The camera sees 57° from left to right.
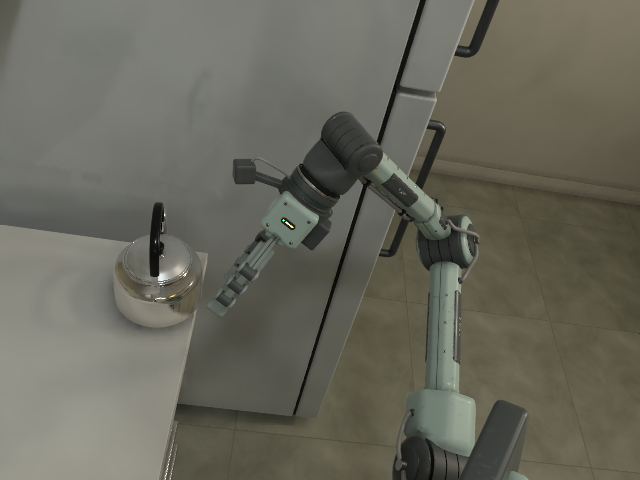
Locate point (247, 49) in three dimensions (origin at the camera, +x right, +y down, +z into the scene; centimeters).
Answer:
(-11.3, -29.6, 92.2)

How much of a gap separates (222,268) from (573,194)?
2.19 m

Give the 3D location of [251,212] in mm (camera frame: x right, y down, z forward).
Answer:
(-136, -55, 1182)

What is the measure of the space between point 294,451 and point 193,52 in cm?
128.8

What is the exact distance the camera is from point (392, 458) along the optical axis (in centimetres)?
184.4

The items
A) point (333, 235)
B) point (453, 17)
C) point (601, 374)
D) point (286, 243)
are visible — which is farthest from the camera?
point (601, 374)

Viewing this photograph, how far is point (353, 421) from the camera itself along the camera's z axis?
75.00 inches

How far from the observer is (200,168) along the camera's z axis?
110.3cm

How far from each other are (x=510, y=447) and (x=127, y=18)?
0.78m

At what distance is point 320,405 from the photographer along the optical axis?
69.34 inches

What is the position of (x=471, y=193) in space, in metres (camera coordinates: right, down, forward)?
(0.712, -0.219, 2.789)

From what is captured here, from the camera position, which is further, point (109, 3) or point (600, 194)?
point (600, 194)

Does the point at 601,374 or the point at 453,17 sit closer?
the point at 453,17

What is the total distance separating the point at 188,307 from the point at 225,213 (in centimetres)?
24.7

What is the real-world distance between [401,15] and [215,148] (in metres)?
0.40

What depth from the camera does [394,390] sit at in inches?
79.03

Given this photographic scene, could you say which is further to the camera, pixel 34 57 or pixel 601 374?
pixel 601 374

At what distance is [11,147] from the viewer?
108.0 centimetres

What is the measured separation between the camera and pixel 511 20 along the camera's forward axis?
228.9 cm

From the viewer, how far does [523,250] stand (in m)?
2.59

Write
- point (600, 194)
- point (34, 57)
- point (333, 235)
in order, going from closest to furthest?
point (34, 57) < point (333, 235) < point (600, 194)

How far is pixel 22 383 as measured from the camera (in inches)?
35.64

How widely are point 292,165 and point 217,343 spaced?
638 millimetres
